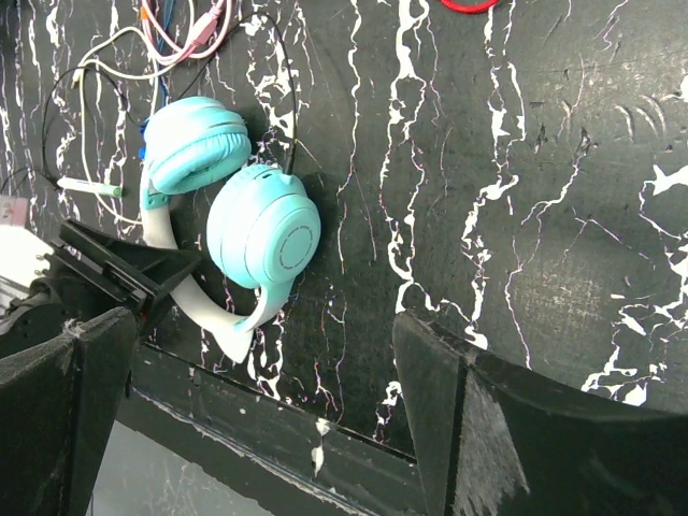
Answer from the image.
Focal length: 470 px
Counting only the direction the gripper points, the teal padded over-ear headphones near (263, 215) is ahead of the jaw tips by 14.1 centimetres.
